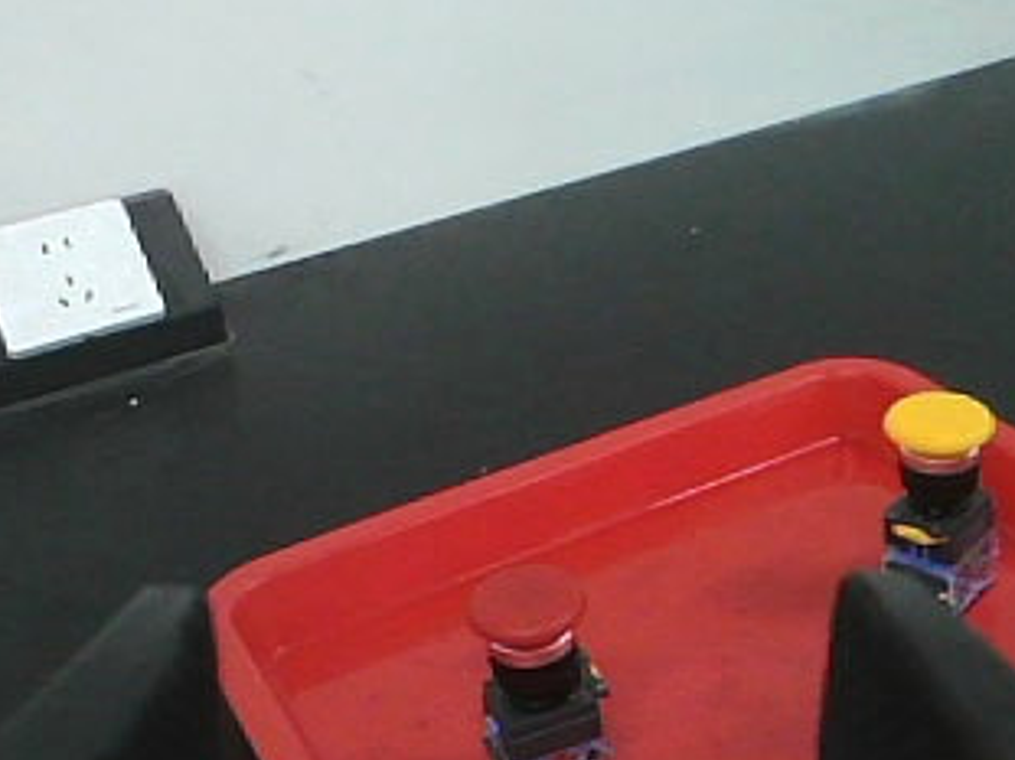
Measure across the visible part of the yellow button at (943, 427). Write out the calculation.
True size ≈ 3.9 cm
Edges: (886, 427), (997, 427)
Size in pixels = 997 - 886 = 111 px
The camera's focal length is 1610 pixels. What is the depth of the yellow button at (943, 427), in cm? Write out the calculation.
Distance from the camera = focal length · true size / size in pixels = 1610 · 3.9 / 111 = 56.6 cm
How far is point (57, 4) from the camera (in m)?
0.896
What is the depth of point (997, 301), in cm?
84.2
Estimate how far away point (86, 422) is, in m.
0.839
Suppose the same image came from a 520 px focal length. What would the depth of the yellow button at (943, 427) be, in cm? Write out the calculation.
Distance from the camera = focal length · true size / size in pixels = 520 · 3.9 / 111 = 18.3 cm
